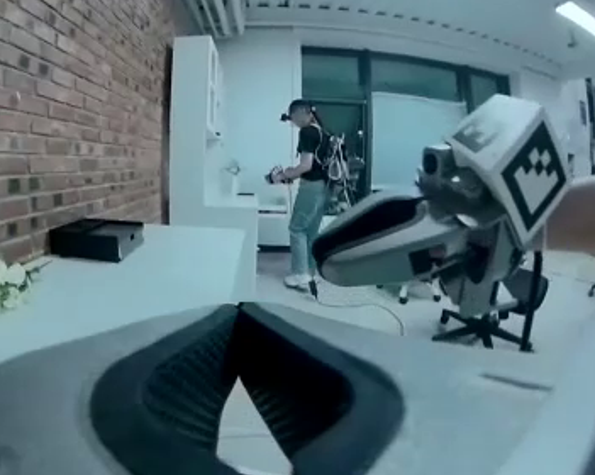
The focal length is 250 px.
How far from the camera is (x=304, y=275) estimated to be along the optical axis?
224.2 centimetres

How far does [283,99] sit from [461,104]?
2783mm

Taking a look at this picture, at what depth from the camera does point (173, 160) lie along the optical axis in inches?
57.08

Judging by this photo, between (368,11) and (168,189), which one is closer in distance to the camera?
(168,189)

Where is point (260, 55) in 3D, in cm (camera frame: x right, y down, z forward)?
(-34.5, -202.3, 238.5)

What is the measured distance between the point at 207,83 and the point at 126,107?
2.044 ft

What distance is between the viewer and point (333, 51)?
282.5cm

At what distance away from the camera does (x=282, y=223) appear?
2996mm

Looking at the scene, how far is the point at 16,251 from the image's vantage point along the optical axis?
17.68 inches

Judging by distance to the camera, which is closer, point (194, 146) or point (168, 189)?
point (194, 146)

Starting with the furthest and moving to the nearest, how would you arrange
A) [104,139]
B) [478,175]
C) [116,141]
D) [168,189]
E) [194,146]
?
[168,189], [194,146], [116,141], [104,139], [478,175]

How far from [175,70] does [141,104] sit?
0.43 meters

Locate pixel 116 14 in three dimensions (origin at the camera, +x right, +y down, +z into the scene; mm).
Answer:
(-752, -948, 655)

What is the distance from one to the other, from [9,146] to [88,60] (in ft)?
1.61

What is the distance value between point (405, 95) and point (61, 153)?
381.2cm

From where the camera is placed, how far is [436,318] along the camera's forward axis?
1.88m

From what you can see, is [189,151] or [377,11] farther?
[377,11]

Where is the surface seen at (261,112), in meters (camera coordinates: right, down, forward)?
(-0.356, -1.358, 2.564)

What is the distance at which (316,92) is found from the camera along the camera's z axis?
2.92 m

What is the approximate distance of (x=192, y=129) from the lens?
1.42 meters

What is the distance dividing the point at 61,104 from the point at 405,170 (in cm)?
370.6

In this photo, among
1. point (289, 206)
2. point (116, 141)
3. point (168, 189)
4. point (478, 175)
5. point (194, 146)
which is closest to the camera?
point (478, 175)

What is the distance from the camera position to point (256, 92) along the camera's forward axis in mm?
2492
